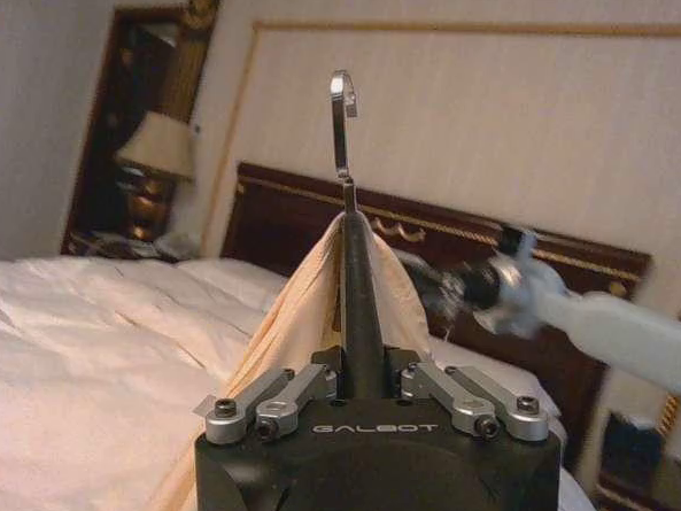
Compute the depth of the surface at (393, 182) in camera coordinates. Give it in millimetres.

2104 mm.

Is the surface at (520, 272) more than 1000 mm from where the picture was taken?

No.

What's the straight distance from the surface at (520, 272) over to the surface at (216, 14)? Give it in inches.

113.1 in.

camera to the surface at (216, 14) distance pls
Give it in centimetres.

279.8 cm.

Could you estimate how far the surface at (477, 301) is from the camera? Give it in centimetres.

57.3 cm.

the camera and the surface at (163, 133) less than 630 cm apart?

Yes.

